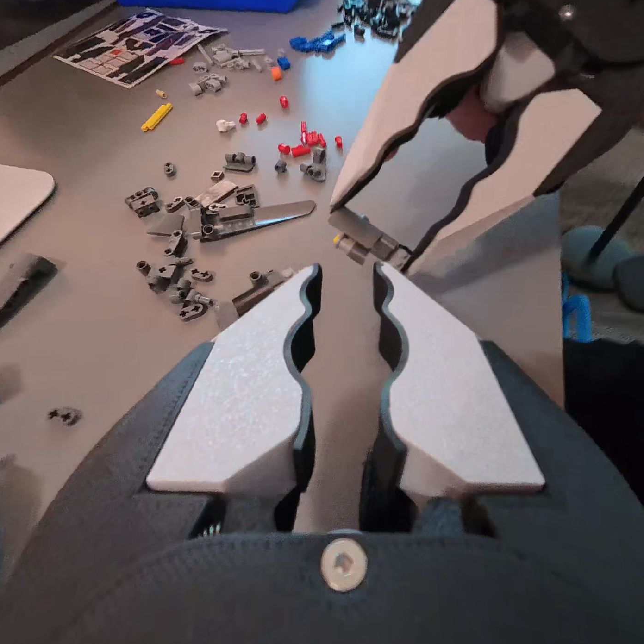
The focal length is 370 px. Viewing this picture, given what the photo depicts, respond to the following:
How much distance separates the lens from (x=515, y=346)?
19.8 cm

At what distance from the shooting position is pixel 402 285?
11.4 centimetres

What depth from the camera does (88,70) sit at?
1.414 ft

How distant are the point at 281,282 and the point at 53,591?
6.92 inches

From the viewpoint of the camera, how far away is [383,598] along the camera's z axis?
0.047m

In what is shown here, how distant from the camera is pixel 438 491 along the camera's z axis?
6.5 centimetres

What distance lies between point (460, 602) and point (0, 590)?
0.212m

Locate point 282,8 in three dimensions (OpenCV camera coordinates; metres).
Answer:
(-0.046, -0.398, 0.456)

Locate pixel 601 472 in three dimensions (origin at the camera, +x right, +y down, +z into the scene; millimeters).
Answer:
(49, 26, 62)

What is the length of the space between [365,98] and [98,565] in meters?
0.384

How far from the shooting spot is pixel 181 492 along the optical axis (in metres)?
0.066

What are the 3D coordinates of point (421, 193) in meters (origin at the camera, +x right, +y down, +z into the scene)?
(0.076, -0.097, 0.268)

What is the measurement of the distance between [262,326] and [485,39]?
0.143 meters

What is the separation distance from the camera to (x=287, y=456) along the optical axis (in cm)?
7.1

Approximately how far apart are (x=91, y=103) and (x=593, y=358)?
1.751 ft

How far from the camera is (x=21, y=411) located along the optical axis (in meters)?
0.216

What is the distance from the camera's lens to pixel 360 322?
21.8cm
